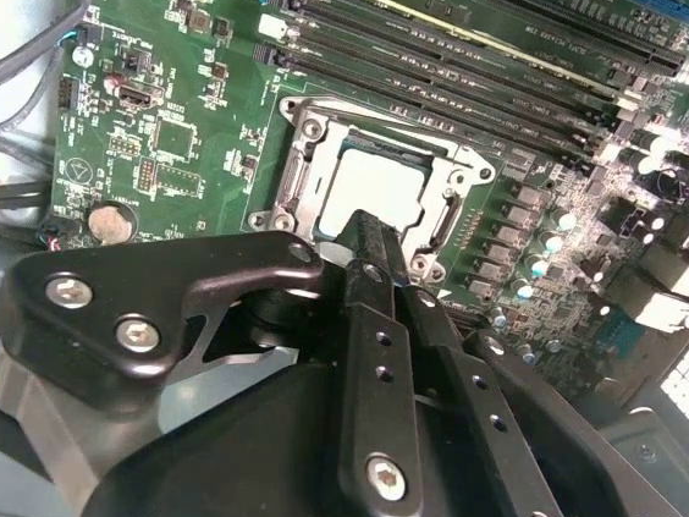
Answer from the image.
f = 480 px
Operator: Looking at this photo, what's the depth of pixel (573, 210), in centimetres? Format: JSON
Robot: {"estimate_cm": 24.0}
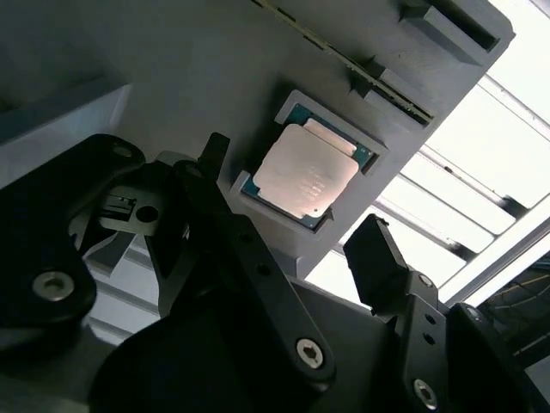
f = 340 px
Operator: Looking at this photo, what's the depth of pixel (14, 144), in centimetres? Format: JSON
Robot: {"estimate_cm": 9.8}
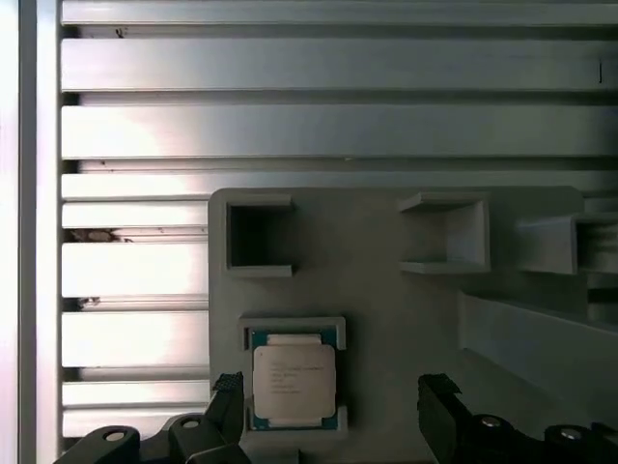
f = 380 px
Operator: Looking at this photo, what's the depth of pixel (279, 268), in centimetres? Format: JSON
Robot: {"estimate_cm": 17.6}
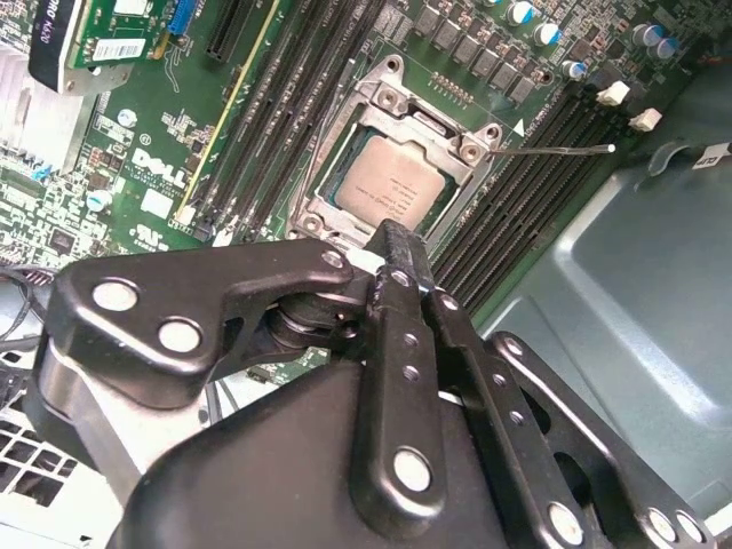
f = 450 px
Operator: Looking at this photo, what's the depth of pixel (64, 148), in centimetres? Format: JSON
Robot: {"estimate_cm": 20.7}
